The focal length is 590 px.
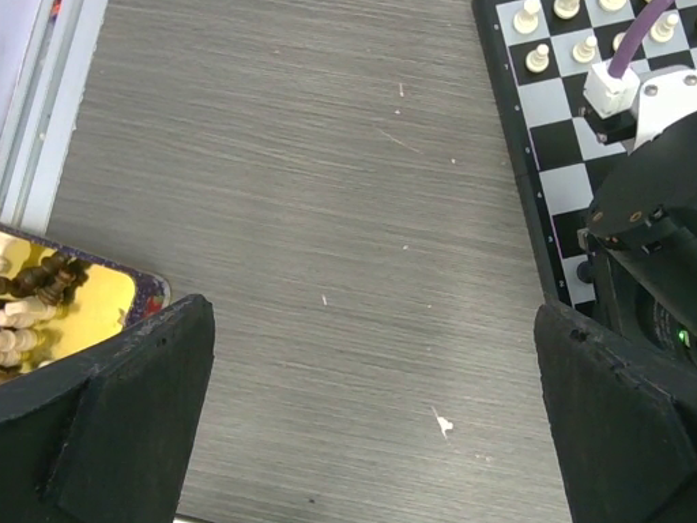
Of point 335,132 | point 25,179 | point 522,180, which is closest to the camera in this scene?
point 522,180

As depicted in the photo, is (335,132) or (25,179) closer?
(335,132)

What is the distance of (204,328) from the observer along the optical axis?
144mm

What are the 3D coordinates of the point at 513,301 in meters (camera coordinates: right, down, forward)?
(0.118, 0.028, 0.415)

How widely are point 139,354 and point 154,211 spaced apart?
36.2 cm

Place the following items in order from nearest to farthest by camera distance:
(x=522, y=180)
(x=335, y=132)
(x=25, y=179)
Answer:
(x=522, y=180) < (x=335, y=132) < (x=25, y=179)

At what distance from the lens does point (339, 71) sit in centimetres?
44.3

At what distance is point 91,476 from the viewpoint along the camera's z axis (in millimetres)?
90

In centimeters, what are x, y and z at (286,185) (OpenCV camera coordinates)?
(-4.5, -5.6, 43.9)

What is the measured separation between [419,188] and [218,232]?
0.500 feet

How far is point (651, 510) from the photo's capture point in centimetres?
8.4

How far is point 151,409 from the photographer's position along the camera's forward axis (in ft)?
0.369

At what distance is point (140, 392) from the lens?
0.107 metres

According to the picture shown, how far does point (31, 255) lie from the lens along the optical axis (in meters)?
0.437

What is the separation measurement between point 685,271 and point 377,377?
27.1 centimetres

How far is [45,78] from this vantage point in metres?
0.477

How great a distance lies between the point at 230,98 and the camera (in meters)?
0.450

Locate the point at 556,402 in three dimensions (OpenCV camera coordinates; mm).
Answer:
(46, 31, 129)

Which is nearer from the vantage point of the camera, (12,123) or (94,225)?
(94,225)

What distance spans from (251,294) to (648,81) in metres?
0.292

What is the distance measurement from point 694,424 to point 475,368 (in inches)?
13.68

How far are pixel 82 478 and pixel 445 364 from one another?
34.8 centimetres

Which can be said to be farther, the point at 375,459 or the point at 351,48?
the point at 351,48
